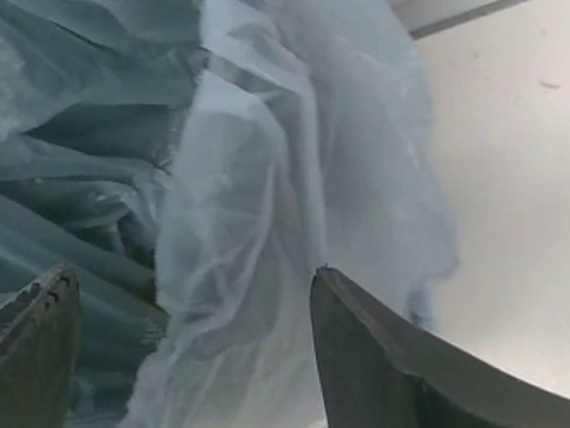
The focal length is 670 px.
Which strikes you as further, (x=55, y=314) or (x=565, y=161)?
(x=565, y=161)

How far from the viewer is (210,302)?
6.24 inches

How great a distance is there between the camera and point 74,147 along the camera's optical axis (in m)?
0.339

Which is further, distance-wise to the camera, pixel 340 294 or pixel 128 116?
pixel 128 116

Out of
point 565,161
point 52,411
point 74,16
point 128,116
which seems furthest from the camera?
point 565,161

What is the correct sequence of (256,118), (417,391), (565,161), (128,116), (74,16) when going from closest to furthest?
(417,391), (256,118), (74,16), (128,116), (565,161)

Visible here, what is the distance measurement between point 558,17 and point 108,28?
0.850 ft

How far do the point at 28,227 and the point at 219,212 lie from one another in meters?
0.197

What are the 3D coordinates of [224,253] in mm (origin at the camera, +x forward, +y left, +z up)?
(157, 15, -9)

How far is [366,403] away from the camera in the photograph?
0.103m

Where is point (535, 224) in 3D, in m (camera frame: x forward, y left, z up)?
(0.384, -0.136, -0.005)

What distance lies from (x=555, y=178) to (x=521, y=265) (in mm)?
51

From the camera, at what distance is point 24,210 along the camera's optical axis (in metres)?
0.324

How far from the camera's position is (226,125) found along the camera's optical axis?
0.509 feet

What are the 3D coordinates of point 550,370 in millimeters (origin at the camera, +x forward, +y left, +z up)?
(369, -138, -82)

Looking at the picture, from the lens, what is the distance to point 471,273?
395mm

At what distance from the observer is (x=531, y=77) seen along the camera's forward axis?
396 millimetres

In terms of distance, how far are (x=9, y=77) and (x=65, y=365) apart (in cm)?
19.3

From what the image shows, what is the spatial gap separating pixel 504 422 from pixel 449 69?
375mm

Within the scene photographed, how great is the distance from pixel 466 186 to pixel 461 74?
69mm

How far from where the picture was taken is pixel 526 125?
1.292 ft

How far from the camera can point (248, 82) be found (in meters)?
0.161

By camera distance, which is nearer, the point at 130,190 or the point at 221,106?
the point at 221,106
